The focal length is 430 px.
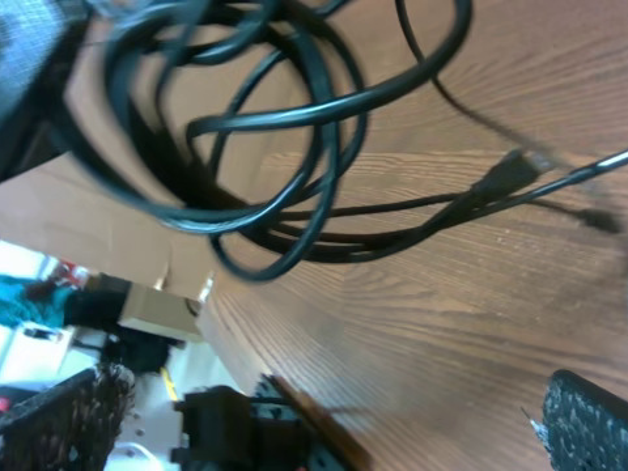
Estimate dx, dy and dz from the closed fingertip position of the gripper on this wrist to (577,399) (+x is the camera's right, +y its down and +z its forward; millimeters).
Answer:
(46, -2, -14)

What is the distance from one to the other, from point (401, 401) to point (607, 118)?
1.075 ft

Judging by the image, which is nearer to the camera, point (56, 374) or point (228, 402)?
point (228, 402)

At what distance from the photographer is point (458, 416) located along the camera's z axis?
0.370 meters

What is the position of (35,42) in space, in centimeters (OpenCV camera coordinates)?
(-7.7, -5.4, 12.2)

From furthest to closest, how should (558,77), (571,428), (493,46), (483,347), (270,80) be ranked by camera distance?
(270,80)
(493,46)
(558,77)
(483,347)
(571,428)

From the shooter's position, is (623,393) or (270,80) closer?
(623,393)

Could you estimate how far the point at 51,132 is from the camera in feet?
0.502

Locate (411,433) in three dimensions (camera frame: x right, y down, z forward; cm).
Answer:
(9.5, 19.1, 40.4)

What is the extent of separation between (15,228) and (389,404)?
30.38 inches

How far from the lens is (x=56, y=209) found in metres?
0.851

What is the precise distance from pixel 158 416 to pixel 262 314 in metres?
0.334

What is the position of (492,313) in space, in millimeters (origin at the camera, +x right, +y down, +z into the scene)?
(163, 71, 378)

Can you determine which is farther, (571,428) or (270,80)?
(270,80)

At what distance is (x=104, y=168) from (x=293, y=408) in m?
0.456

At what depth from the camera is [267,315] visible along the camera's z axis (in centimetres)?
71.5

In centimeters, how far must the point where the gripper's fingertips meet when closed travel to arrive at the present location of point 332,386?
45.1

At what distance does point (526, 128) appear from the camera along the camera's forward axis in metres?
0.420

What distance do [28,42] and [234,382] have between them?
68.2cm

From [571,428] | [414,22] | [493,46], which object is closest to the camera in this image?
[571,428]

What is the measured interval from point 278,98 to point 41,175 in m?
0.517

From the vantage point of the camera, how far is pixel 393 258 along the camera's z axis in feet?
1.686

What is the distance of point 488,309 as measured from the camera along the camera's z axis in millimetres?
383

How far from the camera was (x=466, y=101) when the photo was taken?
50.6 cm

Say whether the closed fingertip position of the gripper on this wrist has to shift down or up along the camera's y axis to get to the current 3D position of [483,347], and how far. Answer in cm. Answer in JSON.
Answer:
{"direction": "down", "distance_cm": 6.6}

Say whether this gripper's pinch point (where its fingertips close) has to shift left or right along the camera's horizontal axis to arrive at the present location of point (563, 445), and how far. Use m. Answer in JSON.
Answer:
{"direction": "right", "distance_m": 0.047}

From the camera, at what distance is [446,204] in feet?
1.552
